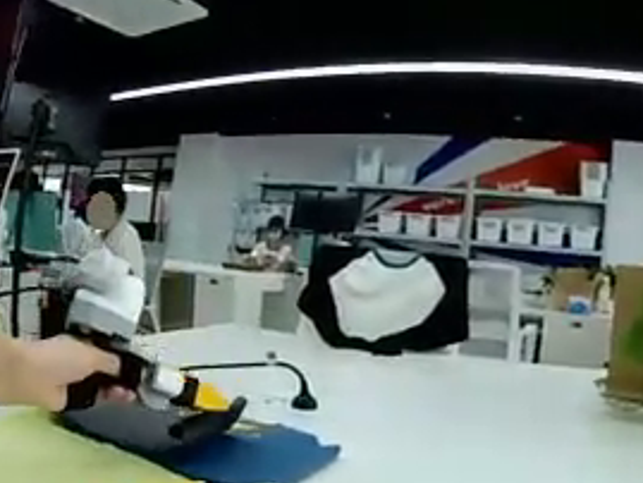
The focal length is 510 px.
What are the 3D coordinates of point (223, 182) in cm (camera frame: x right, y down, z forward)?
(-129.1, -74.3, 642.8)

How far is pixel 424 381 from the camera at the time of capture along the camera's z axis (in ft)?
2.98

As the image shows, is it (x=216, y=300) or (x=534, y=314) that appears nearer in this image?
(x=534, y=314)

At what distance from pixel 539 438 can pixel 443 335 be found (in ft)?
2.11

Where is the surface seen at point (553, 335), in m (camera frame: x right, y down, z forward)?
(1.332, 0.557, 2.673)

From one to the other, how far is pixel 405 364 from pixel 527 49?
3467mm

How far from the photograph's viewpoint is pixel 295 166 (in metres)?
6.11

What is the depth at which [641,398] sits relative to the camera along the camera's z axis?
73.6cm

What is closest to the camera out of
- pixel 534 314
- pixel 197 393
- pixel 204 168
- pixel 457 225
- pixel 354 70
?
pixel 197 393

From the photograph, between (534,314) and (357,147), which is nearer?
(534,314)

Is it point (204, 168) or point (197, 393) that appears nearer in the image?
point (197, 393)

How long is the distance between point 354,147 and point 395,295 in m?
4.68

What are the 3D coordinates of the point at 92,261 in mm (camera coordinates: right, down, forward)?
(-215, 15, 431)

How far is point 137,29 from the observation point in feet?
11.75

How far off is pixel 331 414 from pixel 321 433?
78 millimetres

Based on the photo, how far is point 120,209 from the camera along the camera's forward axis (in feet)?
8.51

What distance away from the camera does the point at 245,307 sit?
12.819 ft

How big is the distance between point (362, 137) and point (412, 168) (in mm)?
742

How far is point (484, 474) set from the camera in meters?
0.48

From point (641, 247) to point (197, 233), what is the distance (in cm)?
526.4

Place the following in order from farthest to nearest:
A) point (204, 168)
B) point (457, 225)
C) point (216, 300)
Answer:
point (204, 168) → point (457, 225) → point (216, 300)

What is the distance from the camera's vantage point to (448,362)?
1115 millimetres

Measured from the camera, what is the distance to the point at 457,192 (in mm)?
5288
